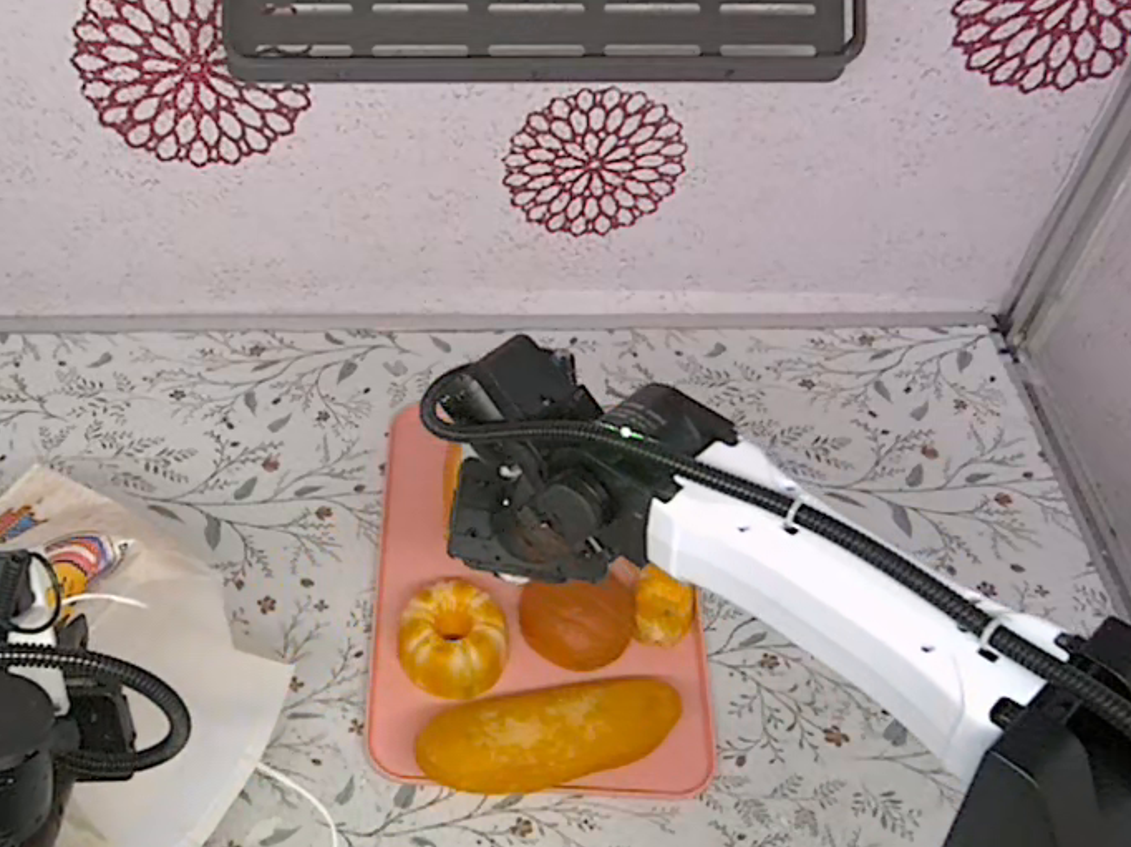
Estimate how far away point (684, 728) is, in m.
0.95
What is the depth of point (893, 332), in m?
1.24
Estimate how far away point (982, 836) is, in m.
0.50
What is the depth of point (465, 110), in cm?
110.3
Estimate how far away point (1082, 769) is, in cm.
46.6
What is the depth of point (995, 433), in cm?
115.9
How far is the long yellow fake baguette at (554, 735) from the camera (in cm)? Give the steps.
Endpoints: (422, 768), (685, 702)
True size ≈ 20.7 cm
Size in pixels = √((685 - 422)² + (768 - 702)²) = 271 px
Focal length ≈ 1230 px
Depth = focal length × true size / size in pixels = 1230 × 20.7 / 271 = 94.0 cm
